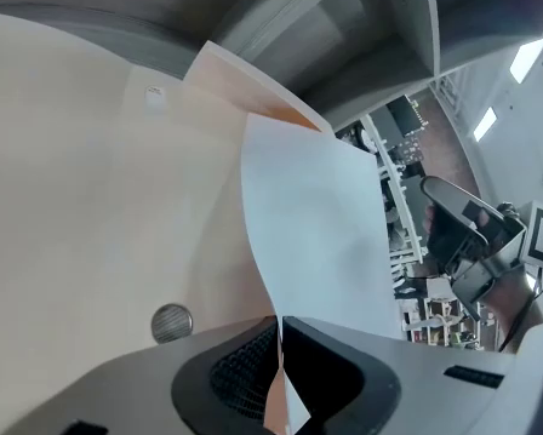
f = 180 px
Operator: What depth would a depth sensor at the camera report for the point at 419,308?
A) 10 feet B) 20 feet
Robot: A
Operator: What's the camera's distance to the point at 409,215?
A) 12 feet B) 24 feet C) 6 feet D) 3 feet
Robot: C
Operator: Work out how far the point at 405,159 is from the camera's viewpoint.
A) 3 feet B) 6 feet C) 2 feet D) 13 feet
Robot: B
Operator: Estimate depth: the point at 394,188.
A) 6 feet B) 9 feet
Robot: A
